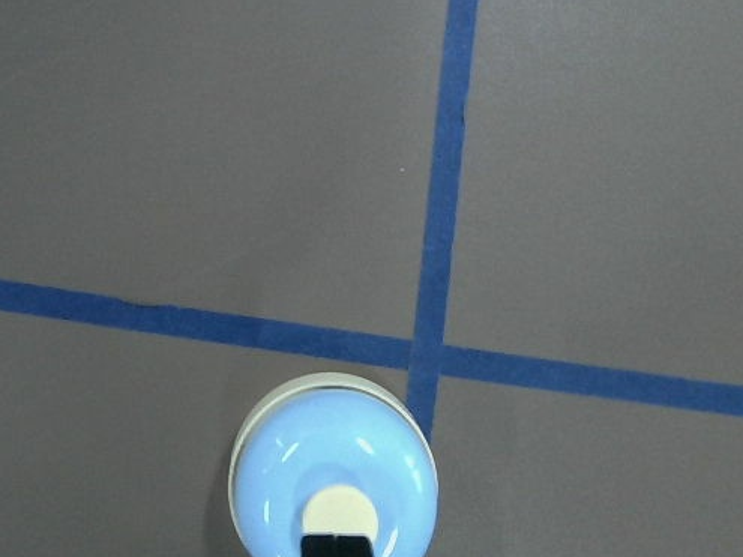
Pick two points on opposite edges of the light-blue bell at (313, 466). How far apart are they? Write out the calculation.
Actual size ≈ 5.9 cm
Opposite edges: (230, 466), (436, 466)
Size in pixels = 436 − 230 = 206 px
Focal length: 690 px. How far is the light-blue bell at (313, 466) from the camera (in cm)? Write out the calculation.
Depth = focal length × actual size ÷ size in pixels = 690 × 5.9 ÷ 206 = 19.8 cm
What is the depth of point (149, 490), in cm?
22.3
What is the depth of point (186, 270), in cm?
22.7
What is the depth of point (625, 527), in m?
0.222
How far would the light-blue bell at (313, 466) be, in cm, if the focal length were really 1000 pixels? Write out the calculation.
Depth = focal length × actual size ÷ size in pixels = 1000 × 5.9 ÷ 206 = 28.6 cm
